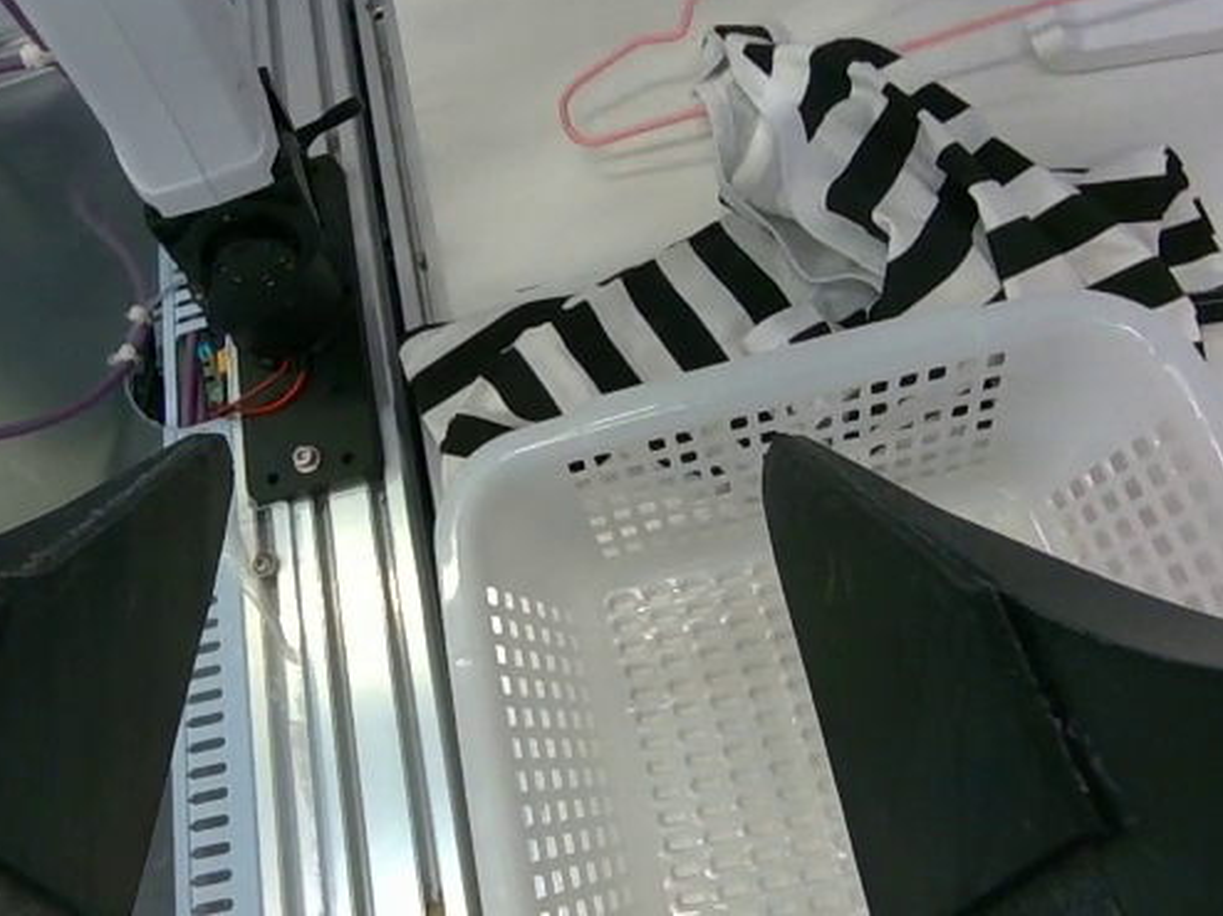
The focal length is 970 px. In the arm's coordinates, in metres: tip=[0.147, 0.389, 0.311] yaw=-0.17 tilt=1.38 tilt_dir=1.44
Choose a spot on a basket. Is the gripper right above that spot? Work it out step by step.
Basket: at (647, 766)
Spot straight below the gripper: (662, 712)
Gap right in the image ~ -0.009 m
Gap up in the image ~ -0.021 m
Image right, in the arm's axes = (cos(yaw), sin(yaw)) = (cos(-0.17), sin(-0.17)) = (0.986, -0.169)
Image up, in the arm's axes = (-sin(yaw), cos(yaw)) = (0.169, 0.986)
Move = gap right * image right + gap up * image up = -0.009 * (0.986, -0.169) + (-0.021) * (0.169, 0.986) = (-0.012, -0.019) m
Target = tip + move = (0.147, 0.389) + (-0.012, -0.019) = (0.135, 0.370) m
Distance to move = sqrt((-0.012)**2 + (-0.019)**2) = 0.022 m
Lined up (within 0.02 m)? 0.022 >= 0.02, so no
